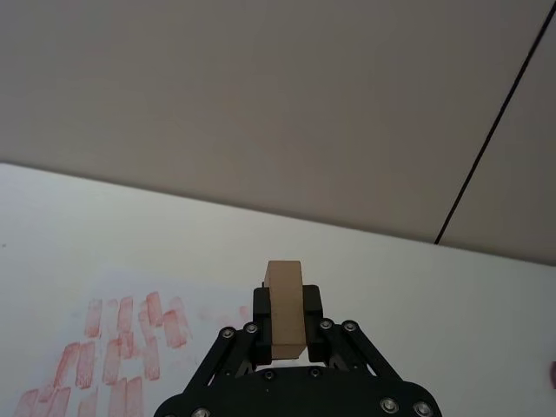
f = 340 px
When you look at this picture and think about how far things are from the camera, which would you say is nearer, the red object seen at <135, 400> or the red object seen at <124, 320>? Pretty sure it's the red object seen at <135, 400>.
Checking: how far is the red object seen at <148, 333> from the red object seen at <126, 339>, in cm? Approximately 2 centimeters.
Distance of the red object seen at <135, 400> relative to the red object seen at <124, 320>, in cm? About 8 centimeters.
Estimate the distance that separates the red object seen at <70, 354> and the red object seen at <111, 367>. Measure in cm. approx 4 centimeters
